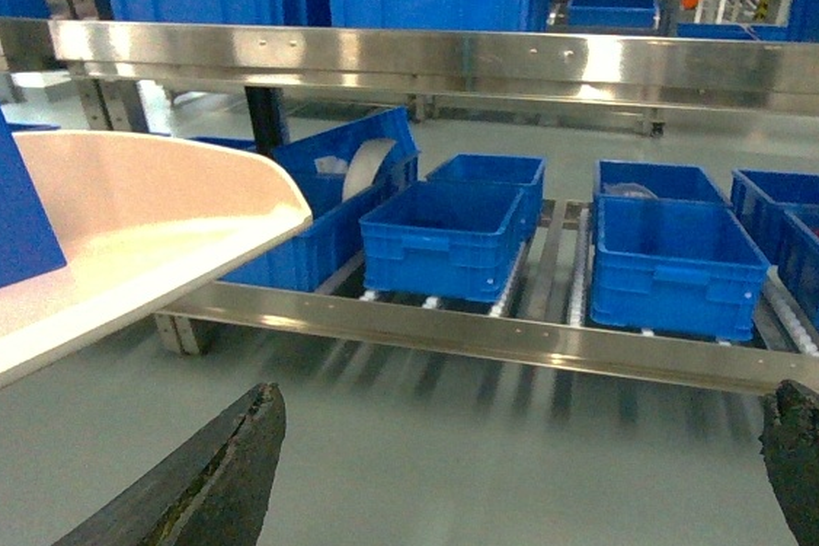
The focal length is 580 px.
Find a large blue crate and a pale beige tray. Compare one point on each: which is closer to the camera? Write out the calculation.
Large blue crate: pixel (678, 267), depth ≈ 113.2 cm
Pale beige tray: pixel (154, 216), depth ≈ 30.5 cm
Compare the depths: 30.5 < 113.2
Closer to the camera: pale beige tray
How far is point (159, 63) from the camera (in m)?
1.060
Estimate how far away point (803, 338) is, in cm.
117.9
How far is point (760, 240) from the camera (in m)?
1.590
